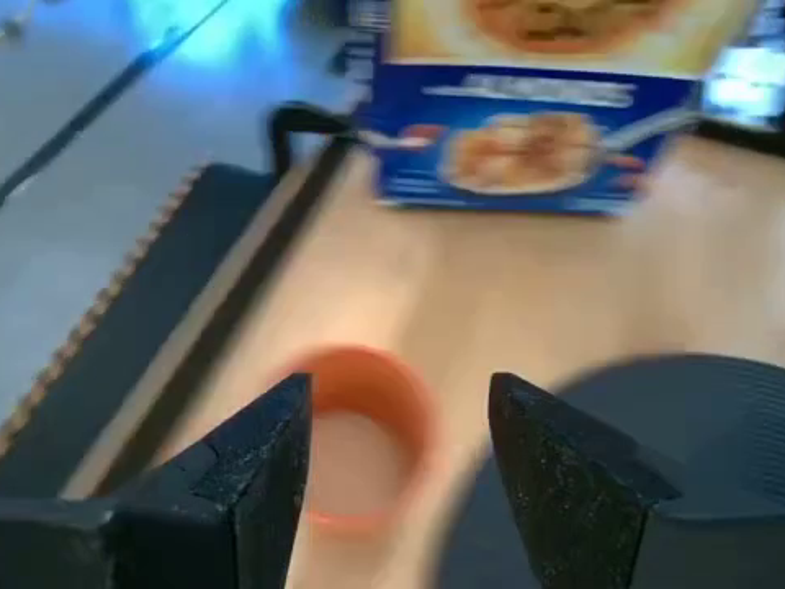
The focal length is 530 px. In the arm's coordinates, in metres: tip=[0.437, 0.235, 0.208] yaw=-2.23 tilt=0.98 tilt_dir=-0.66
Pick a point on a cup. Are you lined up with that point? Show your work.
Cup: at (358, 434)
Where the gripper would land if lowered straight down: (372, 575)
Error right in the image ~ -0.006 m
Error up in the image ~ 0.079 m
Image right, in the arm's axes = (cos(yaw), sin(yaw)) = (cos(-2.23), sin(-2.23)) = (-0.612, -0.790)
Image up, in the arm's axes = (-sin(yaw), cos(yaw)) = (0.790, -0.612)
Move = error right * image right + error up * image up = -0.006 * (-0.612, -0.790) + 0.079 * (0.790, -0.612) = (0.066, -0.044) m
New position = tip + move = (0.437, 0.235) + (0.066, -0.044) = (0.503, 0.191) m
Length of the move = sqrt(0.066**2 + (-0.044)**2) = 0.079 m
Lined up (within 0.02 m)? 0.079 >= 0.02, so no
